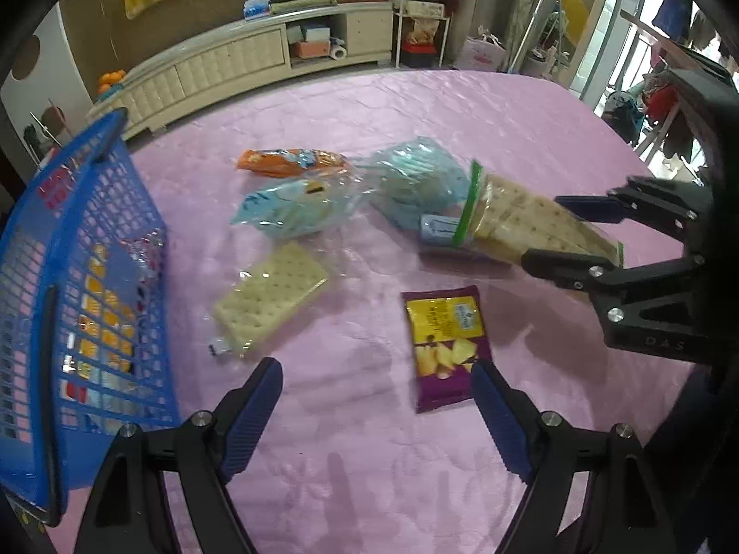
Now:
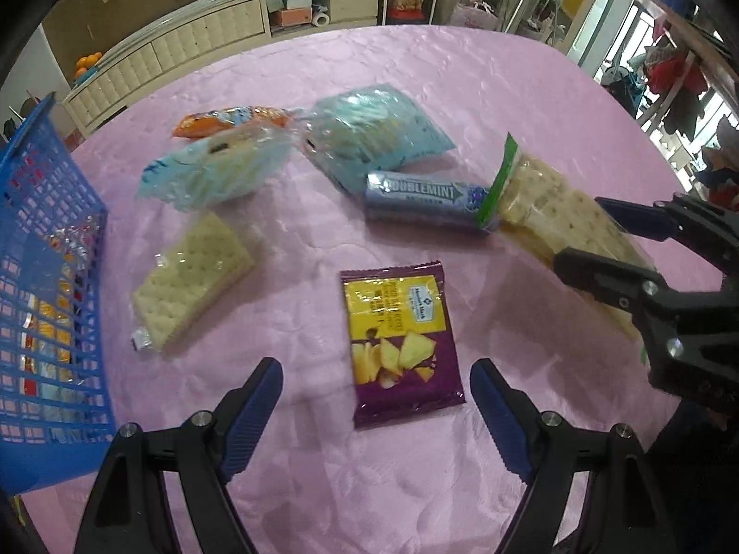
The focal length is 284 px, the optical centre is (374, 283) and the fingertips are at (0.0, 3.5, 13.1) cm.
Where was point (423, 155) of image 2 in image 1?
[459, 200]
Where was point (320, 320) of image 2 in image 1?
[388, 330]
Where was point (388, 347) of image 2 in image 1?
[442, 349]
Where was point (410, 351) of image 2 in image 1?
[458, 351]
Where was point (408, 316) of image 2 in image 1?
[456, 325]
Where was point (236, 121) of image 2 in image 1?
[301, 162]
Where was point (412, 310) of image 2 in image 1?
[459, 321]
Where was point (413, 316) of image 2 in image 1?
[459, 326]
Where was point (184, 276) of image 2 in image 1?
[270, 292]
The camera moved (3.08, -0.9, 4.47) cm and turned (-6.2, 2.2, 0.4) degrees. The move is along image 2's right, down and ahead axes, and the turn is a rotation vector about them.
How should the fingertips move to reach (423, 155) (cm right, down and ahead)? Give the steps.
Same point in image 1: (459, 200)
Lens distortion: too large to triangulate
Depth by eye ≈ 17.5 cm
Right of the camera ≈ 3.3 cm
Down from the camera ≈ -8.7 cm
Offset = (right, down, depth) - fingertips = (3.3, -8.7, 17.5) - (0.0, 3.5, 13.1) = (3.3, -12.2, 4.4) cm
Is that point where the fingertips would close? no
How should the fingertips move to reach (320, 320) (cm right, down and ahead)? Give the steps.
Same point in image 1: (388, 330)
Lens distortion: small
Corrected for the turn = (388, 330) rotated by (6.2, -2.2, -0.4) degrees = (377, 299)
Disparity in x = 377 - 320 = 57 px
Pixels from centre = 377 - 374 = 3 px
Depth = (focal length * move right - pixels from centre * move ahead) / disparity = (284 * 3.08 - 3 * 4.47) / 57 = (874.72 - 13.41) / 57 = 861.31 / 57 = 15.1 cm
Right of the camera = (x - centre x) * depth / focal length = (320 - 374) * 15.1 / 284 = -2.9 cm
Down from the camera = (y - centre y) * depth / focal length = (320 - 283) * 15.1 / 284 = 2.0 cm
Offset = (right, down, depth) - fingertips = (-2.9, 2.0, 15.1) - (0.0, 3.5, 13.1) = (-2.9, -1.5, 2.0) cm
Is that point where the fingertips would close? no
